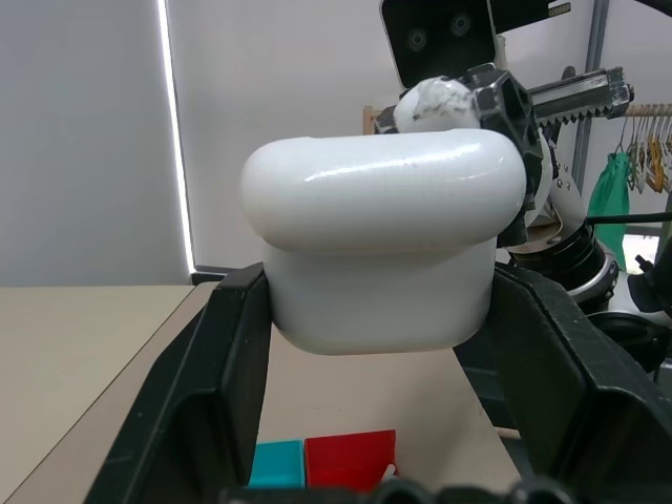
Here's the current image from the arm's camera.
Q1. Depth reading at the white case at pixel (x=382, y=211)?
A1. 72 millimeters

Q2. Depth reading at the surface at (x=664, y=278)?
A2. 277 millimeters

Q3. Depth reading at the surface at (x=464, y=259)?
A3. 84 millimeters

